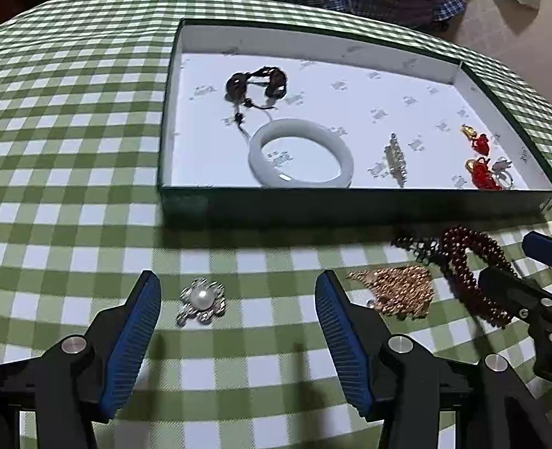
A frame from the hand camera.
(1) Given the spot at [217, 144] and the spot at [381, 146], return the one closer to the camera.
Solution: The spot at [217, 144]
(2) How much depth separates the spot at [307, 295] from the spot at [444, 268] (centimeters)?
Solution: Approx. 2.6 cm
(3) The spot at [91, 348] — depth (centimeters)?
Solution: Approx. 7.2 cm
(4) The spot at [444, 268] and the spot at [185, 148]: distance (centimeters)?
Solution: Approx. 18.1 cm
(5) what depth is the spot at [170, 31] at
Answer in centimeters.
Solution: Approx. 32.5 cm
